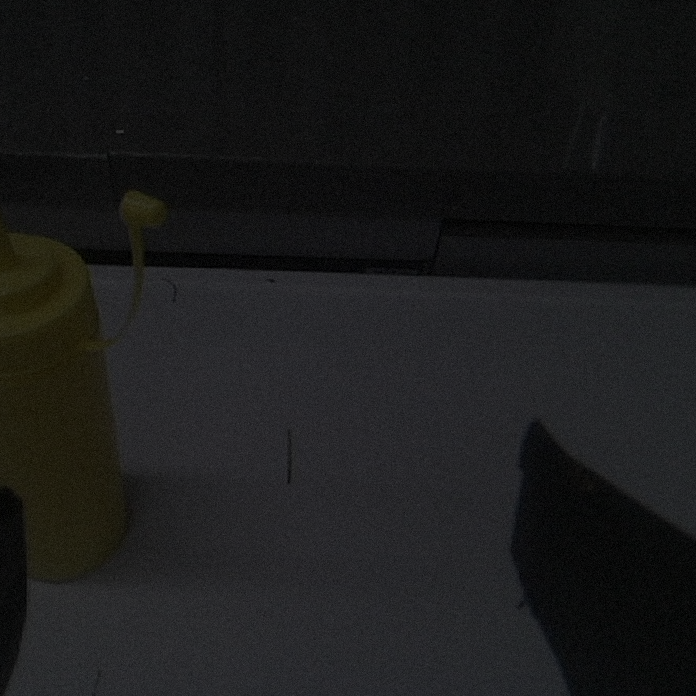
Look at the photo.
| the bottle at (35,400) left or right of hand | left |
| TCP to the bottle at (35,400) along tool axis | 0.16 meters |
